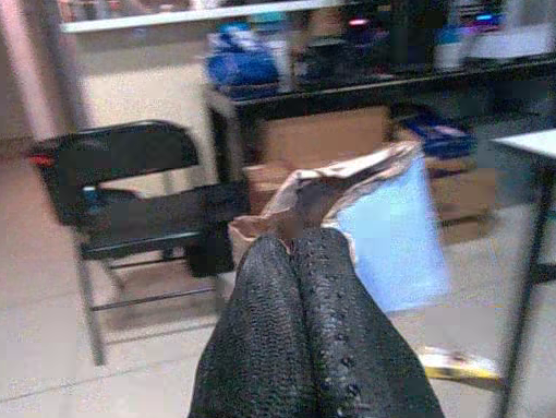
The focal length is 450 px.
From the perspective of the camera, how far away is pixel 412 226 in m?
0.132

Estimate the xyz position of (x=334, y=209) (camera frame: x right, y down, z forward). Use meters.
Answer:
(0.015, 0.000, 0.124)

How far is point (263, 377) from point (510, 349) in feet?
2.960

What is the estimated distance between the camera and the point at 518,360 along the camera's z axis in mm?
819

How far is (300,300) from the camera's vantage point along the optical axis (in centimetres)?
7.2

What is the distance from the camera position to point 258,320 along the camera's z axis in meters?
0.067

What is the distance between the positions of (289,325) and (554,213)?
837 millimetres

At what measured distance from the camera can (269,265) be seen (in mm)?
79

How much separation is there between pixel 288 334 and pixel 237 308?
0.011 m

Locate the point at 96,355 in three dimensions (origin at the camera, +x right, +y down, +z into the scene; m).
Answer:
(-0.504, 0.406, 1.193)

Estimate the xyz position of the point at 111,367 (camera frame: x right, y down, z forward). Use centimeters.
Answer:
(-46.0, 43.7, 119.0)

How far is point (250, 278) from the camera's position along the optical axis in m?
0.076

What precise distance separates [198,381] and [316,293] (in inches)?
0.90

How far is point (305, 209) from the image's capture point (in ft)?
0.402

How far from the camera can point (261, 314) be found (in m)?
0.068

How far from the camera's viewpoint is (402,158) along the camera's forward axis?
125 mm
